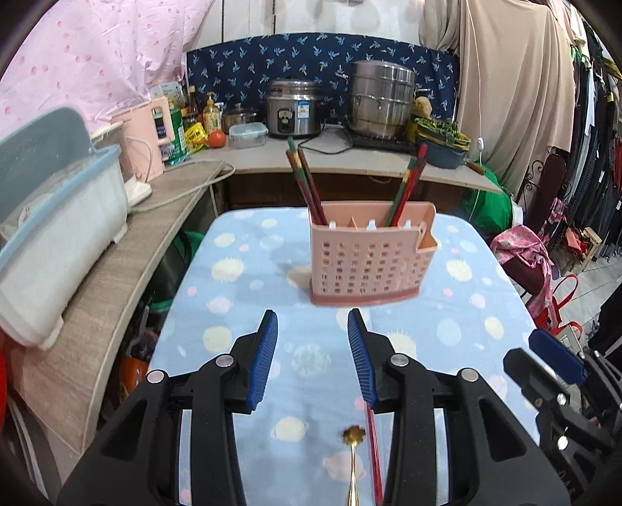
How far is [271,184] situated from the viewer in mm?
856

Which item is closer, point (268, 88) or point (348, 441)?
point (348, 441)

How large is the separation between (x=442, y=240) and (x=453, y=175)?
0.436 metres

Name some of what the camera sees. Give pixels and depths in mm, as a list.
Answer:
- pink perforated plastic utensil holder (369,257): 302 mm
- counter (175,198): 488 mm

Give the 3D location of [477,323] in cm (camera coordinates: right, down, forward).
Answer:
(28.2, 12.1, 32.1)

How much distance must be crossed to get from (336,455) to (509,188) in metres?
1.580

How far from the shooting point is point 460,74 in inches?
31.02

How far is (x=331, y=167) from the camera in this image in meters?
0.699

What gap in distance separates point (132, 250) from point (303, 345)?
350 mm

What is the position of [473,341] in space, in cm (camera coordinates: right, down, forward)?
(25.8, 14.2, 29.8)

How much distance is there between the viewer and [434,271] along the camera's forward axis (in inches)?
16.43

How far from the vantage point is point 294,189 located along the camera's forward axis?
874mm

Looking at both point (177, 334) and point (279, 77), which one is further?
point (279, 77)

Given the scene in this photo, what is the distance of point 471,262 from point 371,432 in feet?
1.317

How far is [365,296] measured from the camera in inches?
13.95

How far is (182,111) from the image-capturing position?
0.863 meters

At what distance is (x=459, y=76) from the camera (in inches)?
32.25

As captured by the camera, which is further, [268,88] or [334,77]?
[334,77]
